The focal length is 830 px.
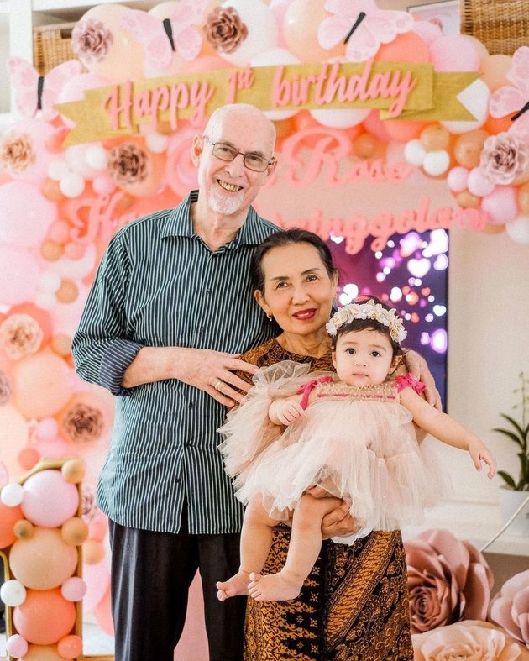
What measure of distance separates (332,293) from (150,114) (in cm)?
135

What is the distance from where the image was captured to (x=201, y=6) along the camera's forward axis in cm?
296

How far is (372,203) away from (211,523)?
187 centimetres

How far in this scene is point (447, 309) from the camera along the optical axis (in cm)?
333

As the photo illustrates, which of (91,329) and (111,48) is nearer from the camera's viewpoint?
(91,329)

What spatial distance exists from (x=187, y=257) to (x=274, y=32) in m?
1.19

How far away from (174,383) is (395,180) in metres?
1.29

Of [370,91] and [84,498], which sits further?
[84,498]

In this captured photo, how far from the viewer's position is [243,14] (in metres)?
2.89

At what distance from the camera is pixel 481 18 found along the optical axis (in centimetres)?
308

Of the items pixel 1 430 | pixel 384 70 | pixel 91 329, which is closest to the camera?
pixel 91 329

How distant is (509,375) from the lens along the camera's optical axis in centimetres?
336

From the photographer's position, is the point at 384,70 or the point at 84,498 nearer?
the point at 384,70

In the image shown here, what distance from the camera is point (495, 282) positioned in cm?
337

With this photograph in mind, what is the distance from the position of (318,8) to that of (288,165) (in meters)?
0.53

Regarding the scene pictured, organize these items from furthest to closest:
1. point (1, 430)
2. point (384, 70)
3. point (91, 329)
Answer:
point (1, 430), point (384, 70), point (91, 329)

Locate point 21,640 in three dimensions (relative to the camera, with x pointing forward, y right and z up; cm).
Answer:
(264, -78, -99)

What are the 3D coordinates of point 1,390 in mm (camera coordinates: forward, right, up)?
(3279, -1042, -236)

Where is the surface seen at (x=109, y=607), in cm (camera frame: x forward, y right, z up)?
(329, -62, -110)

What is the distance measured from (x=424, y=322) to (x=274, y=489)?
68.7 inches

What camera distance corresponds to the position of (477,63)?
2824 mm

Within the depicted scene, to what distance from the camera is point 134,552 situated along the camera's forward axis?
206 cm

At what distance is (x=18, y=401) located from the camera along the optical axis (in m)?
3.28
